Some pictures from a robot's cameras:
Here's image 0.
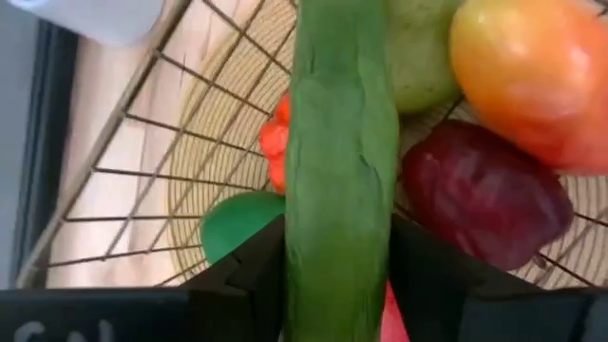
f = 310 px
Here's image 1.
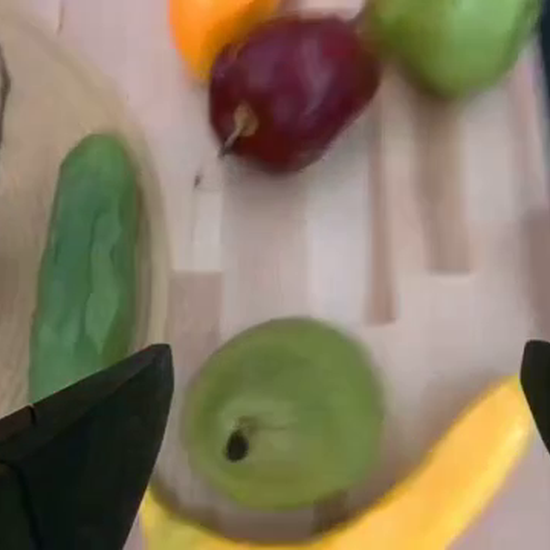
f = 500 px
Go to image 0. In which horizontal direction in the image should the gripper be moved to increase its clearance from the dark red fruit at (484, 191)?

Left

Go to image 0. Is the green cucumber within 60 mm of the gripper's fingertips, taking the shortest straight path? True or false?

True

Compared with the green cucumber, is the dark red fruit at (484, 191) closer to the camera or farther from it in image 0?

Farther

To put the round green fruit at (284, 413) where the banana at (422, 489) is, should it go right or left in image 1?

Right

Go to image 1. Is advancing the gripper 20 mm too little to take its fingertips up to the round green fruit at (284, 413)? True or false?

True

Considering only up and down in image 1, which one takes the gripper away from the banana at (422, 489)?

Up

